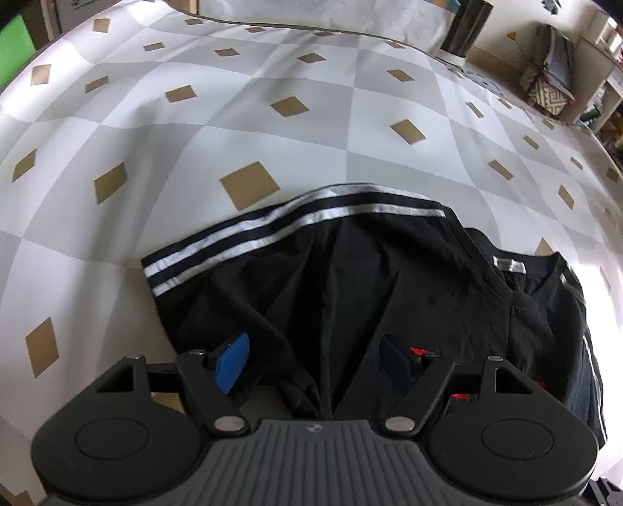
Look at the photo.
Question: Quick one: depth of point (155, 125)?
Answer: It's about 28.9 centimeters away.

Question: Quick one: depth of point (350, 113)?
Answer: It's about 36.3 centimeters away.

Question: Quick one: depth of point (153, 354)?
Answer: It's about 17.5 centimeters away.

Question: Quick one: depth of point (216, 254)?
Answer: It's about 20.3 centimeters away.

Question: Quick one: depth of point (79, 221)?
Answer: It's about 22.5 centimeters away.

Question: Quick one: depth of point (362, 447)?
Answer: It's about 5.4 centimeters away.

